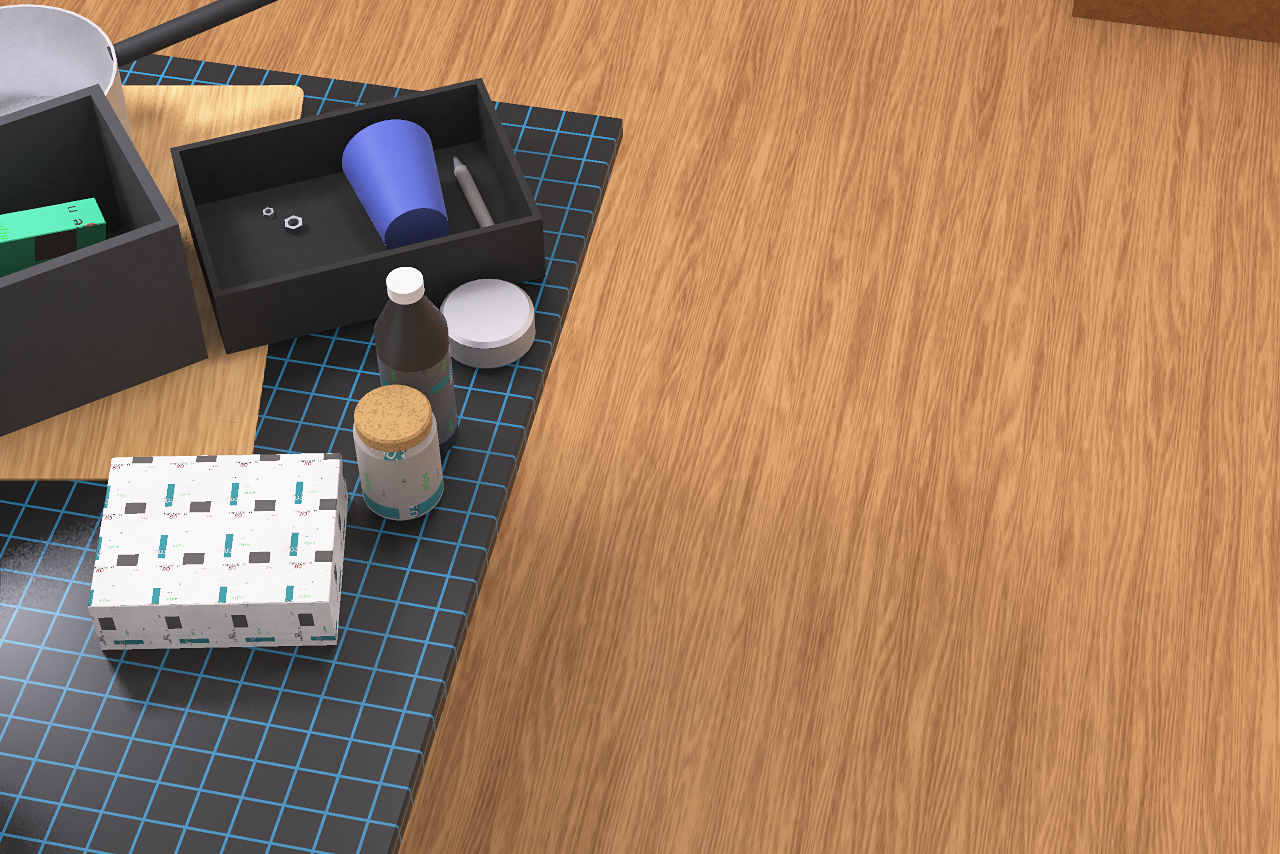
Operator: What depth would a depth sensor at the camera report for the marker near (x=472, y=194)?
Robot: The marker near (x=472, y=194) sits about 223 centimeters away.
Operator: For this image, determine the depth of the bottle near (x=417, y=349).
Robot: I'd estimate 194 centimeters.
Operator: distance camera the jar near (x=398, y=452)
Robot: Roughly 193 centimeters from the viewpoint.
Operator: What's the as-the-crow-flies distance from the bottle near (x=417, y=349) to the marker near (x=472, y=194)?
Robot: It comes to 33 centimeters.
Operator: How far is the point at (x=314, y=71) from me, looking through this camera?
Robot: The camera is 348 centimeters from the point at (x=314, y=71).
Operator: Compare the point at (x=783, y=115) with the cup near (x=397, y=182): which one is closer to the camera?
Robot: Should be the cup near (x=397, y=182).
Operator: What's the depth of the point at (x=470, y=331) in this frame?
Robot: The depth is 209 centimeters.
Operator: I'd like to know the distance between the cup near (x=397, y=182) and the jar near (x=398, y=452).
Robot: About 32 centimeters apart.
